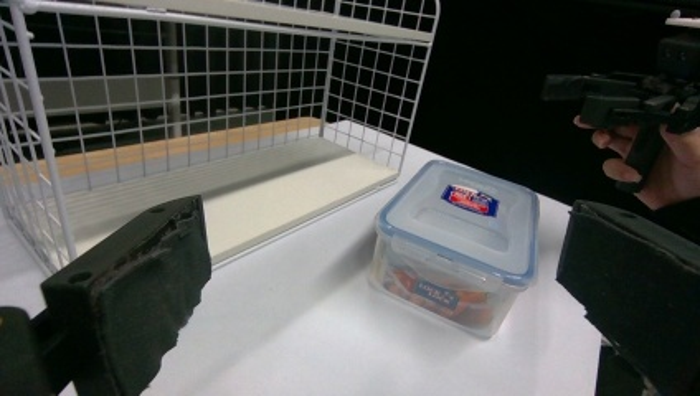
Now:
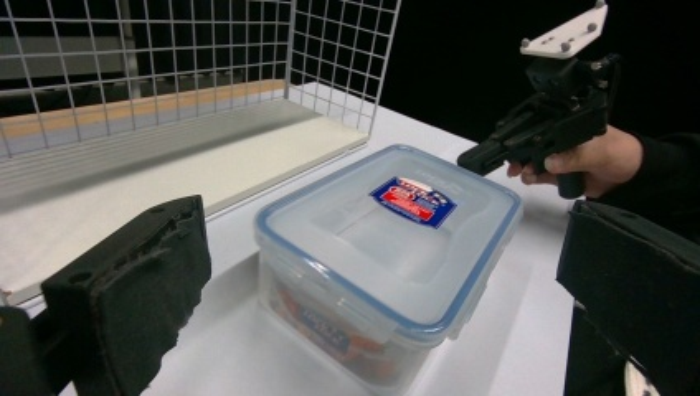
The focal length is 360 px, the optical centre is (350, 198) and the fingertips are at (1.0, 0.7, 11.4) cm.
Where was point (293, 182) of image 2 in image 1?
[330, 215]
